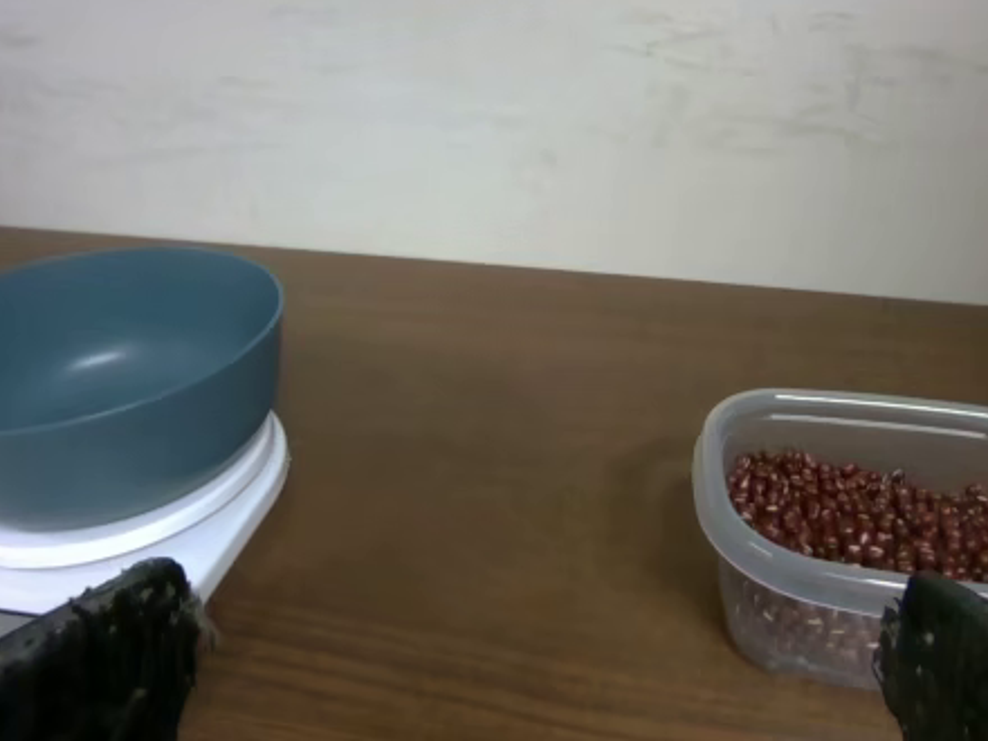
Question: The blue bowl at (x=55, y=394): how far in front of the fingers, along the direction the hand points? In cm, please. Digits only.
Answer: 24.8

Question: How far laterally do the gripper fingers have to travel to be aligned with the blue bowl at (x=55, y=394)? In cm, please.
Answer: 25.4 left

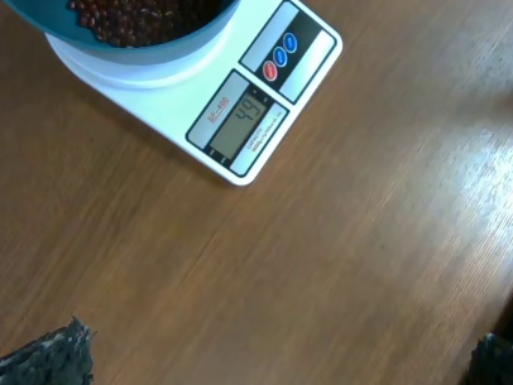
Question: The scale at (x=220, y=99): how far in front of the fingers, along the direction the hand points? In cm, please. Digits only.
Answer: 25.3

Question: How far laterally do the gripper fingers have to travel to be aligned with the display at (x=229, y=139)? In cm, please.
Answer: 4.5 left

